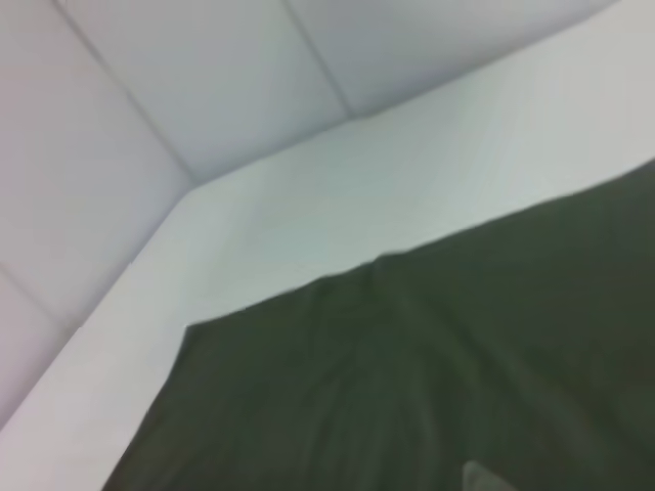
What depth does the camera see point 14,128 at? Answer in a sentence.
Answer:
From where the picture was taken, point 14,128 is about 93.3 cm away.
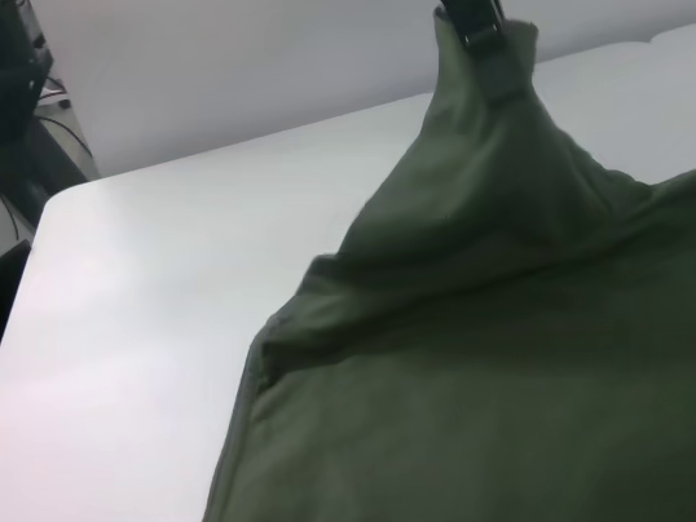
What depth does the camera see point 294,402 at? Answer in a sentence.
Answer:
From where the picture was taken, point 294,402 is about 41.3 cm away.
